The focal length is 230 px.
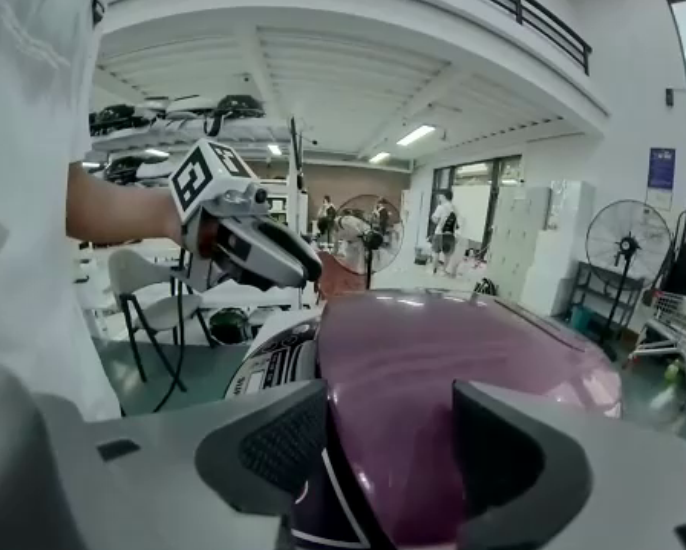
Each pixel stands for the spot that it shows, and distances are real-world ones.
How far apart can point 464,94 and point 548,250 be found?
2255 mm

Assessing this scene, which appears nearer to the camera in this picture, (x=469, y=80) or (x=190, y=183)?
(x=190, y=183)

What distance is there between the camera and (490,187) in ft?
12.559

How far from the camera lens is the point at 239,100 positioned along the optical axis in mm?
1332

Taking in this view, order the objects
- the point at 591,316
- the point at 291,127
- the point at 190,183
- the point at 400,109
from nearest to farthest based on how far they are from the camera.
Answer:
the point at 190,183 < the point at 291,127 < the point at 591,316 < the point at 400,109

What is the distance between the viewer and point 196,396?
4.180 feet

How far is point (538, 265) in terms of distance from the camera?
2263 millimetres

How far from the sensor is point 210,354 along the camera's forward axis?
167.8 cm

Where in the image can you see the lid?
(435, 347)

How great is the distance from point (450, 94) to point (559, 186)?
71.87 inches

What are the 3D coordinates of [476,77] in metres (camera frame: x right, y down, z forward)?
(1.345, -2.183, 1.781)

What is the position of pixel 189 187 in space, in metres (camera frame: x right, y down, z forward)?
(-0.166, -0.090, 0.226)

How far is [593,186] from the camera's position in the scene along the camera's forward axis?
66.52 inches

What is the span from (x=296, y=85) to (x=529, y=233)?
3.687 m

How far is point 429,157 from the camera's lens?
518.5 centimetres

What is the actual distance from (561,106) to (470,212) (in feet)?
10.500

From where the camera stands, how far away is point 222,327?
1898 mm

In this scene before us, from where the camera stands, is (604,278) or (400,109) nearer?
(604,278)
